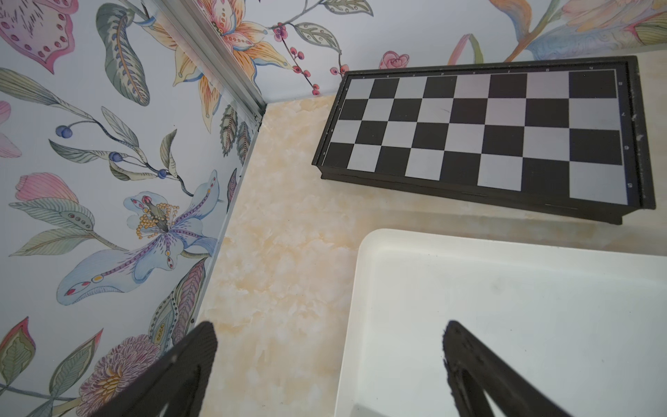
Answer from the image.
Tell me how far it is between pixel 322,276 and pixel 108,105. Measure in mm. 316 mm.
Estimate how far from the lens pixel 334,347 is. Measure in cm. 25.3 cm.
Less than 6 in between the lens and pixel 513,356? No.
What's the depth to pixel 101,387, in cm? 27.6 cm.
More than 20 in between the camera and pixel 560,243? No.
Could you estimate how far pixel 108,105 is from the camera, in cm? 27.3 cm.
